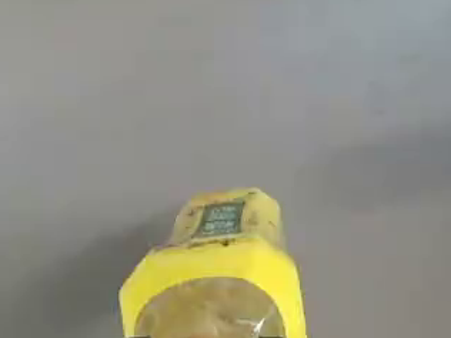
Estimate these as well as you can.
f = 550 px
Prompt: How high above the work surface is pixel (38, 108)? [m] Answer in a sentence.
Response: Its height is 0.00 meters.

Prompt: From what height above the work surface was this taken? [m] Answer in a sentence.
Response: The camera is at 0.51 meters.

